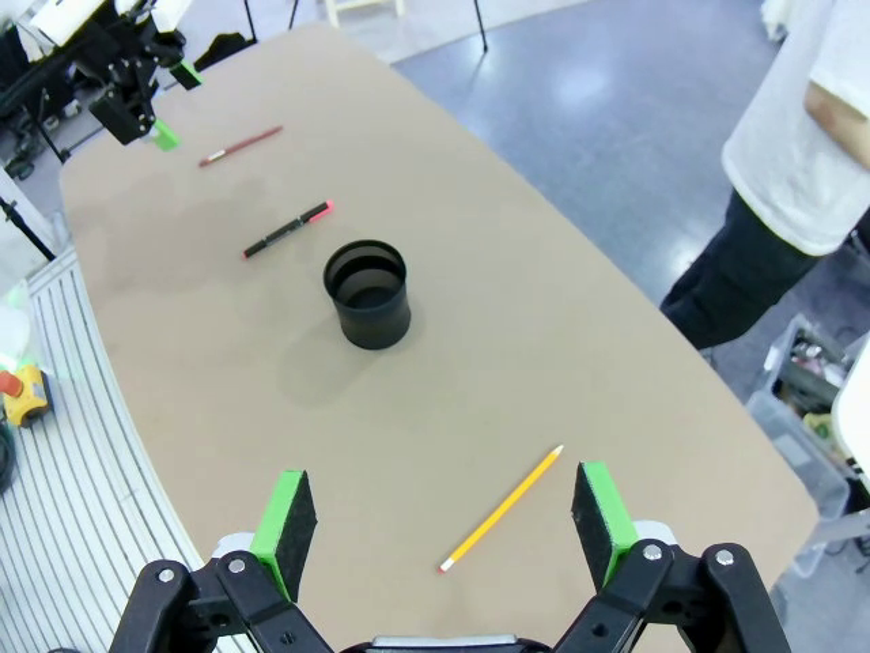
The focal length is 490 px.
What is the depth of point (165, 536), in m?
0.586
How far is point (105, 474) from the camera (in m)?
0.616
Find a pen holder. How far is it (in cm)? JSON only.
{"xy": [363, 275], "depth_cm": 53.5}
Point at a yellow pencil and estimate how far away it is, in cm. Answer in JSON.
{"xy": [548, 461], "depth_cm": 49.6}
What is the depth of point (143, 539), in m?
0.582
